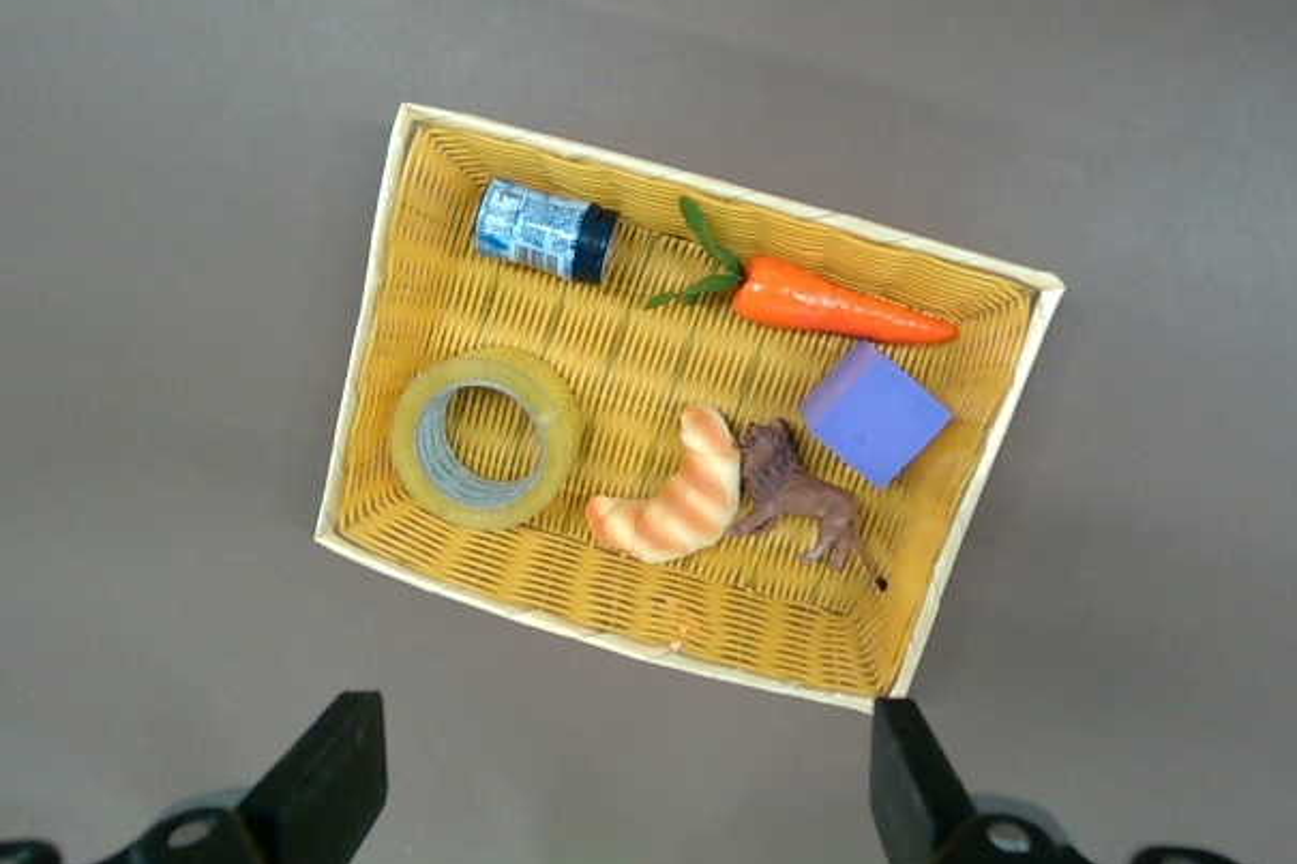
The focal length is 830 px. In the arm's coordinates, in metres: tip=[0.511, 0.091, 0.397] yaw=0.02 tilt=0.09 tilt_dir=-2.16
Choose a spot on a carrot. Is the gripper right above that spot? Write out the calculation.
Carrot: pixel (783, 294)
Where the gripper would land: (699, 392)
Gap right in the image ~ 0.052 m
Gap up in the image ~ 0.065 m
Image right, in the arm's axes = (cos(yaw), sin(yaw)) = (cos(0.02), sin(0.02)) = (1.000, 0.020)
Image up, in the arm's axes = (-sin(yaw), cos(yaw)) = (-0.020, 1.000)
Move = gap right * image right + gap up * image up = 0.052 * (1.000, 0.020) + 0.065 * (-0.020, 1.000) = (0.051, 0.066) m
Goal = tip + move = (0.511, 0.091) + (0.051, 0.066) = (0.562, 0.157) m
Distance to move = sqrt(0.051**2 + 0.066**2) = 0.083 m
Lined up (within 0.02 m)? 0.083 >= 0.02, so no
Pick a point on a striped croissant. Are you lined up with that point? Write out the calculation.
Striped croissant: pixel (665, 528)
Where the gripper would land: (699, 392)
Gap right in the image ~ -0.022 m
Gap up in the image ~ -0.084 m
Image right, in the arm's axes = (cos(yaw), sin(yaw)) = (cos(0.02), sin(0.02)) = (1.000, 0.020)
Image up, in the arm's axes = (-sin(yaw), cos(yaw)) = (-0.020, 1.000)
Move = gap right * image right + gap up * image up = -0.022 * (1.000, 0.020) + (-0.084) * (-0.020, 1.000) = (-0.020, -0.084) m
Goal = tip + move = (0.511, 0.091) + (-0.020, -0.084) = (0.491, 0.007) m
Distance to move = sqrt((-0.020)**2 + (-0.084)**2) = 0.086 m
Lined up (within 0.02 m)? 0.086 >= 0.02, so no
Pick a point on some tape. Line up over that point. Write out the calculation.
Tape: pixel (464, 498)
Where the gripper would land: (699, 392)
Gap right in the image ~ -0.149 m
Gap up in the image ~ -0.060 m
Image right, in the arm's axes = (cos(yaw), sin(yaw)) = (cos(0.02), sin(0.02)) = (1.000, 0.020)
Image up, in the arm's axes = (-sin(yaw), cos(yaw)) = (-0.020, 1.000)
Move = gap right * image right + gap up * image up = -0.149 * (1.000, 0.020) + (-0.060) * (-0.020, 1.000) = (-0.148, -0.063) m
Goal = tip + move = (0.511, 0.091) + (-0.148, -0.063) = (0.363, 0.028) m
Distance to move = sqrt((-0.148)**2 + (-0.063)**2) = 0.161 m
Lined up to begin with (within 0.02 m)? 0.161 >= 0.02, so no
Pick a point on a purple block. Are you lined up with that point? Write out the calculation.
Purple block: pixel (873, 416)
Where the gripper would land: (699, 392)
Gap right in the image ~ 0.104 m
Gap up in the image ~ -0.004 m
Image right, in the arm's axes = (cos(yaw), sin(yaw)) = (cos(0.02), sin(0.02)) = (1.000, 0.020)
Image up, in the arm's axes = (-sin(yaw), cos(yaw)) = (-0.020, 1.000)
Move = gap right * image right + gap up * image up = 0.104 * (1.000, 0.020) + (-0.004) * (-0.020, 1.000) = (0.104, -0.002) m
Goal = tip + move = (0.511, 0.091) + (0.104, -0.002) = (0.615, 0.089) m
Distance to move = sqrt(0.104**2 + (-0.002)**2) = 0.104 m
Lined up (within 0.02 m)? 0.104 >= 0.02, so no
